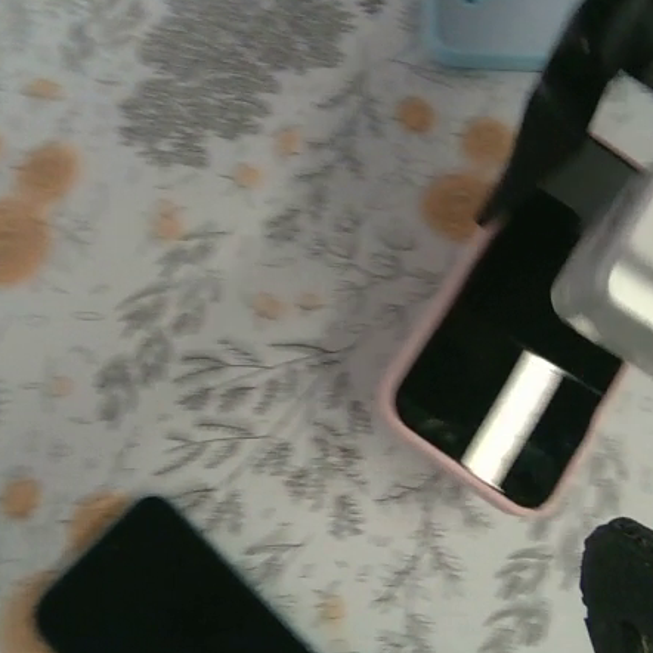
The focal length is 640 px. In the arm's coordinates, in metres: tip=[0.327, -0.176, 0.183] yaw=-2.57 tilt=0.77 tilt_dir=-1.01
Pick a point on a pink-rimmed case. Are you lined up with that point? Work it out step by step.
Pink-rimmed case: at (449, 291)
Spot straight below the gripper: (277, 555)
Error right in the image ~ 0.066 m
Error up in the image ~ 0.095 m
Image right, in the arm's axes = (cos(yaw), sin(yaw)) = (cos(-2.57), sin(-2.57)) = (-0.841, -0.541)
Image up, in the arm's axes = (-sin(yaw), cos(yaw)) = (0.541, -0.841)
Move = error right * image right + error up * image up = 0.066 * (-0.841, -0.541) + 0.095 * (0.541, -0.841) = (-0.004, -0.116) m
Target = tip + move = (0.327, -0.176) + (-0.004, -0.116) = (0.323, -0.292) m
Distance to move = sqrt((-0.004)**2 + (-0.116)**2) = 0.116 m
Lined up (within 0.02 m)? 0.116 >= 0.02, so no
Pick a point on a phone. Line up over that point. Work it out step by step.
Phone: at (497, 384)
Spot straight below the gripper: (277, 555)
Error right in the image ~ 0.081 m
Error up in the image ~ 0.059 m
Image right, in the arm's axes = (cos(yaw), sin(yaw)) = (cos(-2.57), sin(-2.57)) = (-0.841, -0.541)
Image up, in the arm's axes = (-sin(yaw), cos(yaw)) = (0.541, -0.841)
Move = error right * image right + error up * image up = 0.081 * (-0.841, -0.541) + 0.059 * (0.541, -0.841) = (-0.036, -0.093) m
Target = tip + move = (0.327, -0.176) + (-0.036, -0.093) = (0.291, -0.269) m
Distance to move = sqrt((-0.036)**2 + (-0.093)**2) = 0.100 m
Lined up before moving (within 0.02 m)? 0.100 >= 0.02, so no
